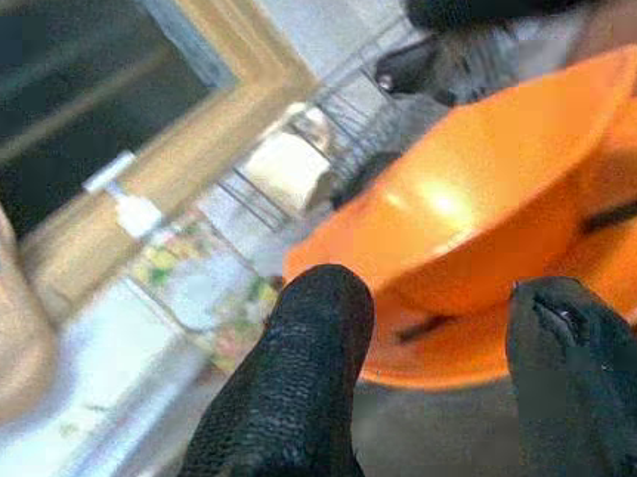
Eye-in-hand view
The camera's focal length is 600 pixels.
Q: Point (324, 418) and point (217, 204): how much farther off is the second one in centimetres? Answer in a sentence.
A: Behind point (324, 418), at a greater camera distance, sits point (217, 204), by 58.3cm.
Q: distance camera point (395, 39)
Use centimetres. Tell me briefly.
A: In camera coordinates, point (395, 39) has a depth of 89.5cm.
Q: How much distance lies between point (219, 457) and point (324, 418), point to point in centimetres? Tell me briefly.
A: The distance of point (219, 457) from point (324, 418) is about 1.2cm.
Q: I'm trying to figure out if point (353, 30) or point (31, 392) is closer to the camera. Which? Answer in a sentence.
A: When point (353, 30) and point (31, 392) are compared by distance to the camera, the closer is point (31, 392).
Q: Which one is more distant from the lens: point (219, 457) or point (538, 101)? Answer in a sentence.
A: Of the pair point (219, 457) and point (538, 101), the one farther out is point (538, 101).
